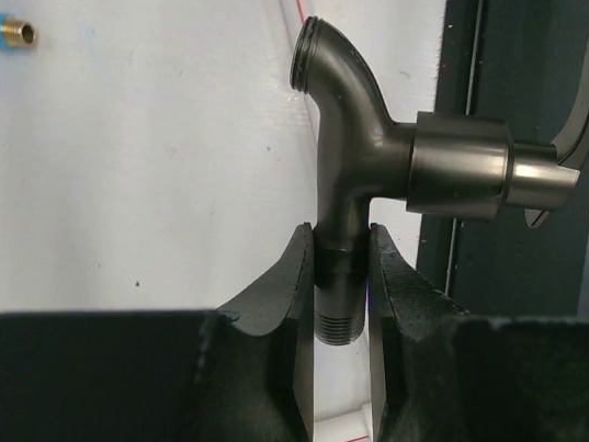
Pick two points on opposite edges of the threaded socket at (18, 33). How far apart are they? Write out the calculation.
True span ≈ 2.1 cm
Edges: (18, 20), (18, 47)
Span in pixels = 47 − 20 = 27 px
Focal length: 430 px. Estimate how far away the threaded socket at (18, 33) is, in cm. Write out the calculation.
Distance from the camera = focal length × true span / span in pixels = 430 × 2.1 / 27 = 33.4 cm
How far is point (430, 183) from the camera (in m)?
0.114
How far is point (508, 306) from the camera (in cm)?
40.6
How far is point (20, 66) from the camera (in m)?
0.352
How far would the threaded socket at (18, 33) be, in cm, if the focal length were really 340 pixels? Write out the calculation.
Distance from the camera = focal length × true span / span in pixels = 340 × 2.1 / 27 = 26.4 cm
